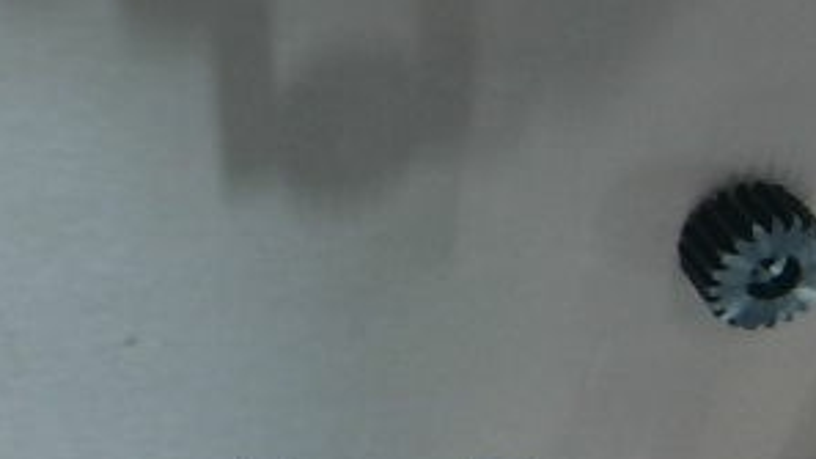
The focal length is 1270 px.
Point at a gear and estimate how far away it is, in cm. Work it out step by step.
Position in the image: (756, 254)
Opposite edges: (717, 192), (798, 313)
Span in the image = √((798 − 717)² + (313 − 192)²) = 146 px
Physical span ≈ 2.3 cm
Depth = focal length × physical span ÷ span in the image = 1270 × 2.3 ÷ 146 = 20.0 cm
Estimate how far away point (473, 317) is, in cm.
20.5
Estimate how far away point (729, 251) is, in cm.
19.6
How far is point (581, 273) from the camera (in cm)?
20.5
